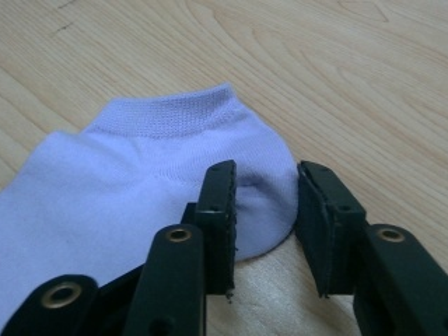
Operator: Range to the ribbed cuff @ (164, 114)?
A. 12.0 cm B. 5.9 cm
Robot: A. 12.0 cm
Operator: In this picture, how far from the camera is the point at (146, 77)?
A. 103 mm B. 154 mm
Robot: B. 154 mm
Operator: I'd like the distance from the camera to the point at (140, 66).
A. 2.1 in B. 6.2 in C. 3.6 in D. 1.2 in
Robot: B. 6.2 in
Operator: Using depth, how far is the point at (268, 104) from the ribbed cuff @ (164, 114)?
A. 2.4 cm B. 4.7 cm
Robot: B. 4.7 cm
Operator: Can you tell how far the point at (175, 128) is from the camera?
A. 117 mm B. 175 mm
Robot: A. 117 mm
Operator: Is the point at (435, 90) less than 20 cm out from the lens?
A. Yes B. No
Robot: A. Yes
